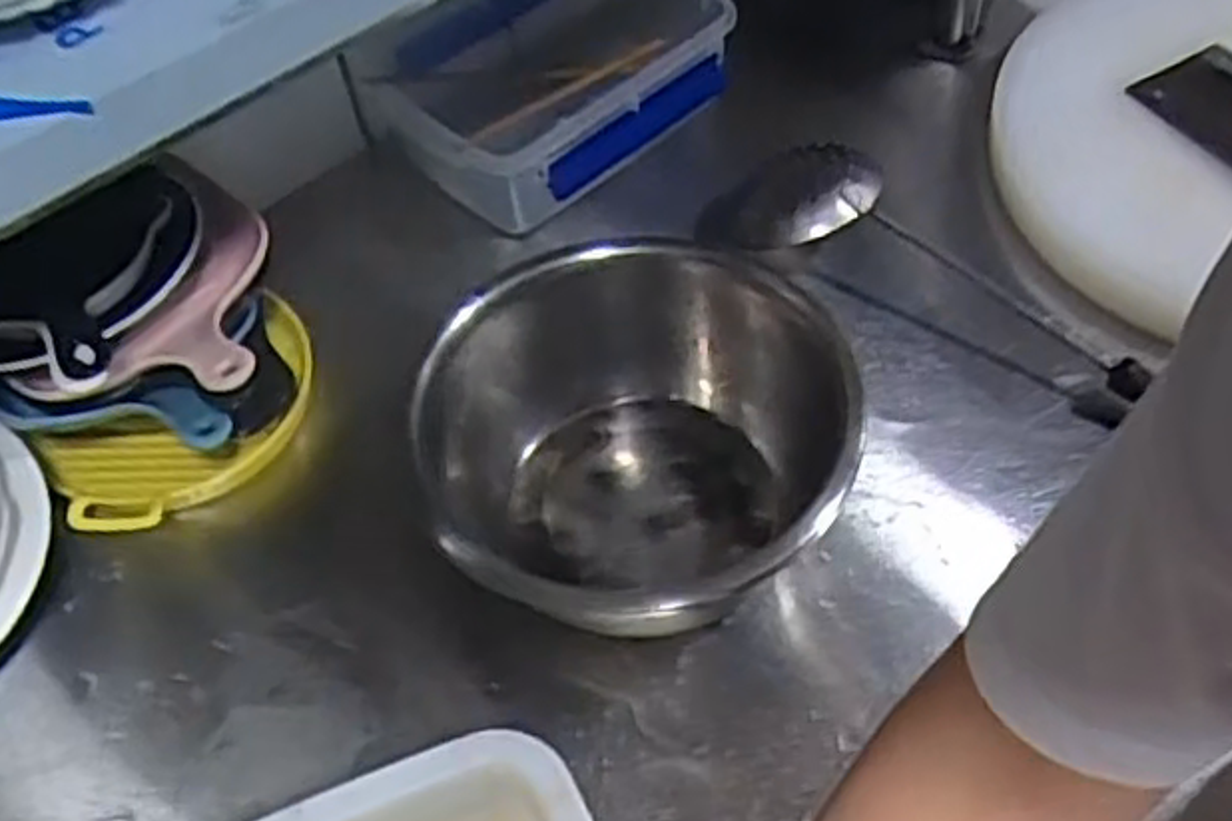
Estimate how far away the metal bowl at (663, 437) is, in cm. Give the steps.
Edge pixels: (408, 431), (865, 431)
Real size ~ 27.3 cm
Size in pixels = 865 - 408 = 457 px
Focal length ~ 1220 px
Distance = focal length * real size / size in pixels = 1220 * 27.3 / 457 = 72.9 cm
